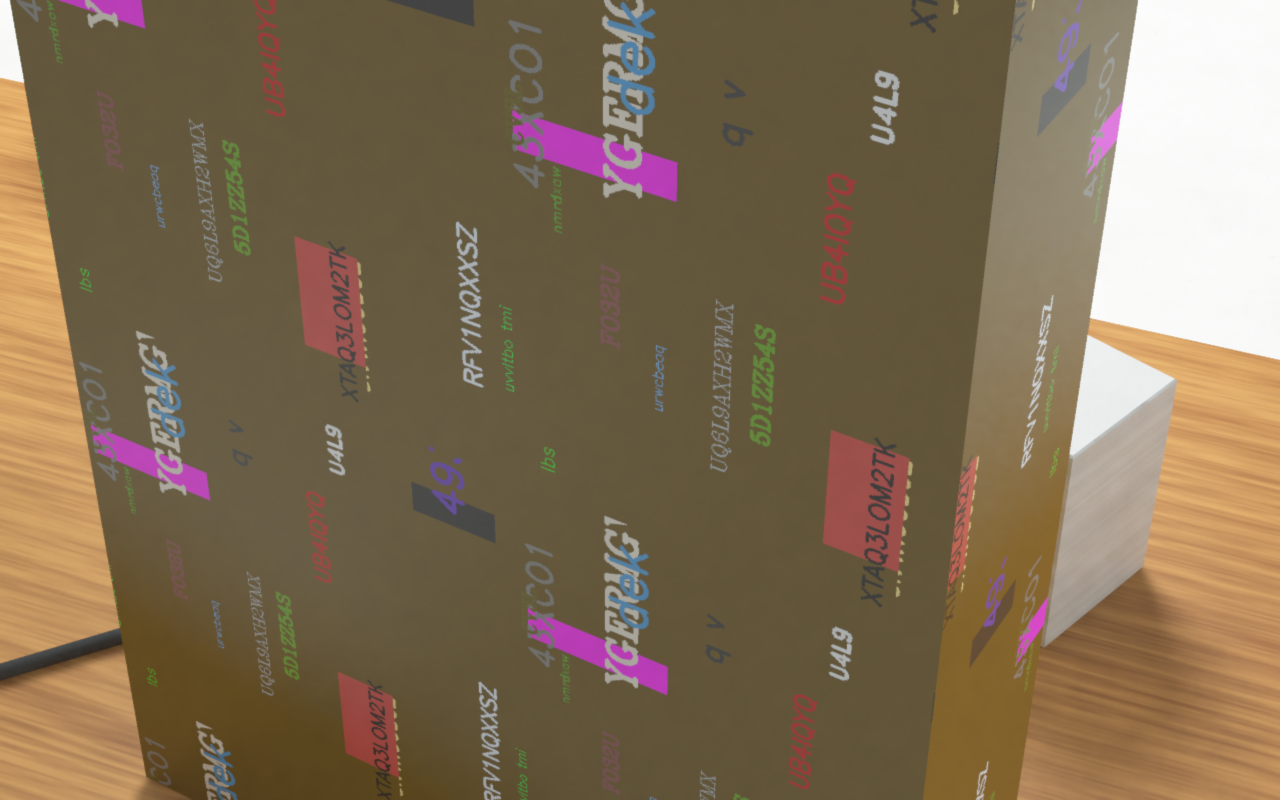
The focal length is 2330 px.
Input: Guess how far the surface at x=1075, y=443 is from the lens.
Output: It's roughly 60.4 centimetres from the lens.
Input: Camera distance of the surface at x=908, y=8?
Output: Close to 35.5 centimetres.
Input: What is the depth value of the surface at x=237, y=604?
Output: It's about 53.6 centimetres away.
